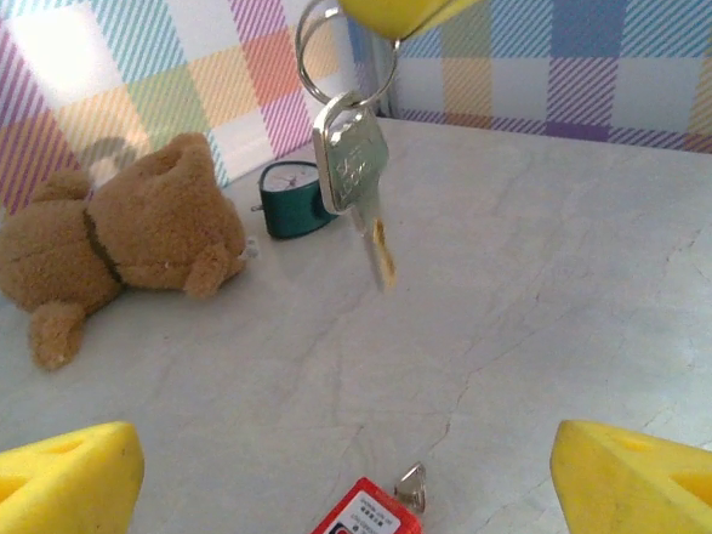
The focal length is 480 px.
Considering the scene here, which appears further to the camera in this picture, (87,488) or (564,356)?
(564,356)

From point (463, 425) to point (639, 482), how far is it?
234 mm

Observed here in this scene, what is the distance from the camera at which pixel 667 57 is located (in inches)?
22.49

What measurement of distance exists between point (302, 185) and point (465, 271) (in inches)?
7.77

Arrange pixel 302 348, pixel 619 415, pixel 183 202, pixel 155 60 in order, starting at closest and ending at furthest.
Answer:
1. pixel 619 415
2. pixel 302 348
3. pixel 183 202
4. pixel 155 60

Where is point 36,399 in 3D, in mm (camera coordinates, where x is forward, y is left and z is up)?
(372, 257, -107)

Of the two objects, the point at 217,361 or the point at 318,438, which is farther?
the point at 217,361

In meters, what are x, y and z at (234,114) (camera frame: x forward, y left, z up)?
(0.665, 0.171, 0.214)

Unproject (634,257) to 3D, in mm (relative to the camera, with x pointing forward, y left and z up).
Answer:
(397, -230, 7)

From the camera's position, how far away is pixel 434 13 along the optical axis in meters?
0.09

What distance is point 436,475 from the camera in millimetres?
270

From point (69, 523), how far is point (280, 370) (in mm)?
290

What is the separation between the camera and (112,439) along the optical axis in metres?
0.08

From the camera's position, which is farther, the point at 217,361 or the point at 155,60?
the point at 155,60

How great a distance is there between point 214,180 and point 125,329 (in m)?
0.16

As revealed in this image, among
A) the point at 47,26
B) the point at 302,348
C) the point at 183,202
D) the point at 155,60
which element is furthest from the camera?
the point at 155,60

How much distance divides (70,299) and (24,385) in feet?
0.27

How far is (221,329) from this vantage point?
40.9cm

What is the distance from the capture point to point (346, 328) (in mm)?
384

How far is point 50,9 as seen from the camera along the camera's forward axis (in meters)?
0.47

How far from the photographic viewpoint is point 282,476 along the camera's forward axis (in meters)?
0.28

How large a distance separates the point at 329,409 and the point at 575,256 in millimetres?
248

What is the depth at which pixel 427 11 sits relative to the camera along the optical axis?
8.2 centimetres
